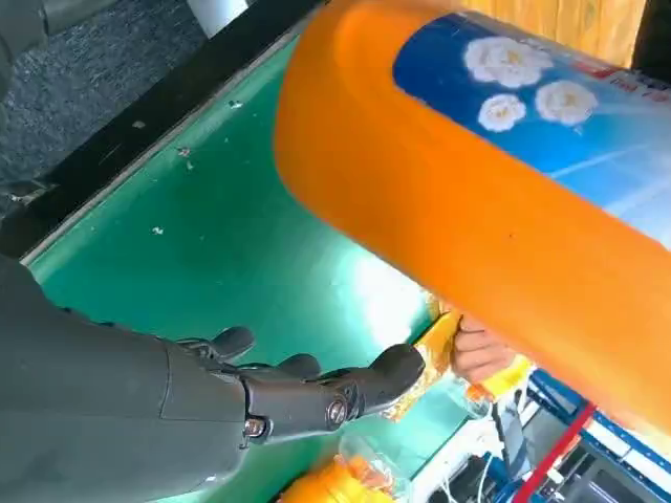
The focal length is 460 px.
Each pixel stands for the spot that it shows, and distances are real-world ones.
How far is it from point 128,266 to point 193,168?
0.053m

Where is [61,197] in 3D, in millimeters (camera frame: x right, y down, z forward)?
(-107, -21, 170)

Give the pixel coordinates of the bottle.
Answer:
(514, 241)

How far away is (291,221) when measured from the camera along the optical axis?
0.249m

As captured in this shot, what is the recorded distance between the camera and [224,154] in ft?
0.650

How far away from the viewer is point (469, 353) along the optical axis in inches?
17.55

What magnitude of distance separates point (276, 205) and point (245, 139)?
4.4 cm

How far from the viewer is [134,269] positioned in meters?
0.198

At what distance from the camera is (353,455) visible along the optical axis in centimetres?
43.0

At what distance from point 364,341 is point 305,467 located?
0.152m

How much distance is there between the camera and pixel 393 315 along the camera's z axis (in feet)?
1.278

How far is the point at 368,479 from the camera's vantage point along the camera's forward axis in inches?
16.42

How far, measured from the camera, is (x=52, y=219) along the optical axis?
0.167 m

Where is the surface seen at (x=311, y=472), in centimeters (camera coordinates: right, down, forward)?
(-2.3, 21.3, 43.2)

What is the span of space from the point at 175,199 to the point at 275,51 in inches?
2.96
